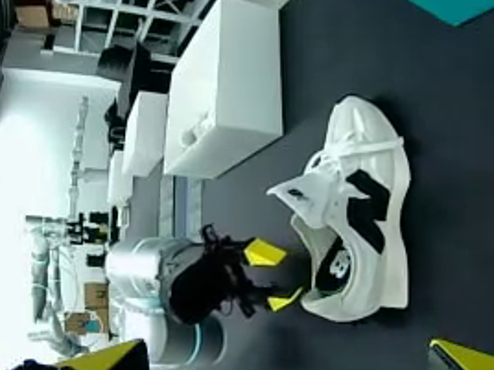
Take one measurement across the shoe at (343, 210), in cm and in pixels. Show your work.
Physical size: about 14.1 cm
Endpoints: (292, 225), (404, 194)
Size in the image = sqrt((404 - 292)^2 + (225 - 194)^2) = 116 px
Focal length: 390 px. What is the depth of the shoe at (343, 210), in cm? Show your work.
Distance = focal length * physical size / size in the image = 390 * 14.1 / 116 = 47.4 cm
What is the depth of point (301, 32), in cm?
70.3
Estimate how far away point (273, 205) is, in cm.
74.9
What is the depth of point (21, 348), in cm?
368.6
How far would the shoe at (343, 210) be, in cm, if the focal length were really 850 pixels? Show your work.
Distance = focal length * physical size / size in the image = 850 * 14.1 / 116 = 103.3 cm
